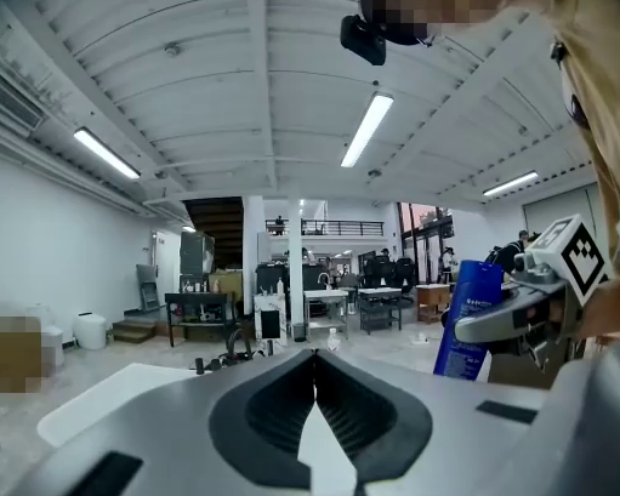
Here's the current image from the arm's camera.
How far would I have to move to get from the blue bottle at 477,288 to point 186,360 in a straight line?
Roughly 2.91 m in a straight line.

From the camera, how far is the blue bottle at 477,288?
Somewhere near 0.15 m.

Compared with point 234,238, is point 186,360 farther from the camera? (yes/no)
no

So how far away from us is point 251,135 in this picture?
Maybe 2.15 m.

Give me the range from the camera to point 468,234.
Approximately 4.54 m.

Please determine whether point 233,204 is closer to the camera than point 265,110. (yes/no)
no

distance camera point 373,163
About 2.81 m.

